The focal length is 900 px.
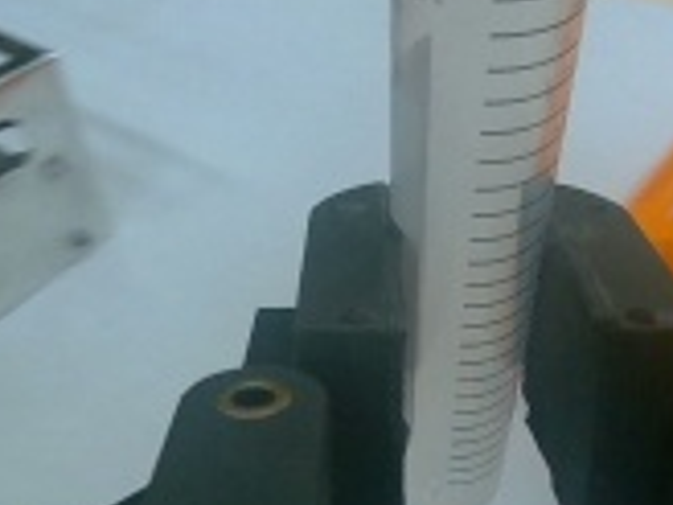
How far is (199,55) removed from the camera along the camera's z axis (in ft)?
1.390

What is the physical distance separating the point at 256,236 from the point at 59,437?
0.320 ft

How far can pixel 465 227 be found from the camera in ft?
0.278

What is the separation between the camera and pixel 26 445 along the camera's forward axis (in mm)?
262

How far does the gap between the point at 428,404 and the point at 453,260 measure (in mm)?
21

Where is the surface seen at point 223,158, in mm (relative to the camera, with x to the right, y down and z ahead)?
(-44, -37, 359)

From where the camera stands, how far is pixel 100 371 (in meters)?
0.281

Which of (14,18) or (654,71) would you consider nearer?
(654,71)

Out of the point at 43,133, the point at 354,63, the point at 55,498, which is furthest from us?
the point at 354,63

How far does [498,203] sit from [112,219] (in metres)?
0.273

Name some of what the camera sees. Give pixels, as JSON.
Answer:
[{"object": "clear tube", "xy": [494, 149]}]

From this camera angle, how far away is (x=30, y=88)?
11.15 inches

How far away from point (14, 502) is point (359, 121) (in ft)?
0.647

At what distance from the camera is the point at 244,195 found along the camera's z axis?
0.339 m

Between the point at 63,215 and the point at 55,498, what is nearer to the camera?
the point at 55,498

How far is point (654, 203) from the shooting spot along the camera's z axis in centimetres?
23.3

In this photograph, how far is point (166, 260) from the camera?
316mm

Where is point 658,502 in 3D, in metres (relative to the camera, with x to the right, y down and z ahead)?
(0.030, 0.024, 0.081)
